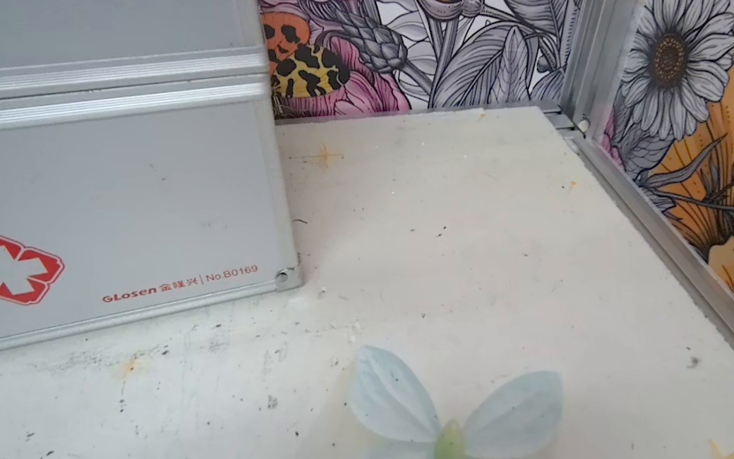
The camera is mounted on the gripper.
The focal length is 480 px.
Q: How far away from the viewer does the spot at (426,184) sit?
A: 349 millimetres
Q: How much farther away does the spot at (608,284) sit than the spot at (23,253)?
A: 47 millimetres
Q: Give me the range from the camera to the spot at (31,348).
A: 257 millimetres
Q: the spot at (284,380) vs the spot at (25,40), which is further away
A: The spot at (284,380)
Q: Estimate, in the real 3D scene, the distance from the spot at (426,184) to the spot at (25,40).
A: 236 millimetres
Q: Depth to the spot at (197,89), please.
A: 199 millimetres
